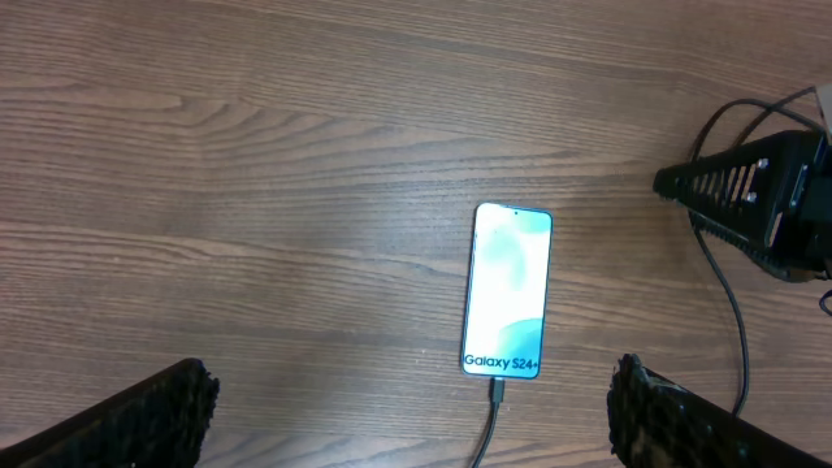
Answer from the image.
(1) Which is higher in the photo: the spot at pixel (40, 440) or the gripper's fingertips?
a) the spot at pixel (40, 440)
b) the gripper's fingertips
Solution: b) the gripper's fingertips
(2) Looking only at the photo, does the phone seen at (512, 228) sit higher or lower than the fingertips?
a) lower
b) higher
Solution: b) higher
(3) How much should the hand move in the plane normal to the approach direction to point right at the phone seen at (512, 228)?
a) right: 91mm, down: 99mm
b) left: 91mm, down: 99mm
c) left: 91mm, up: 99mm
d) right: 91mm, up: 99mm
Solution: a) right: 91mm, down: 99mm
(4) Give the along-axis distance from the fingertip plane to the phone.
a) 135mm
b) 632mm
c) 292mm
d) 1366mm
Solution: c) 292mm
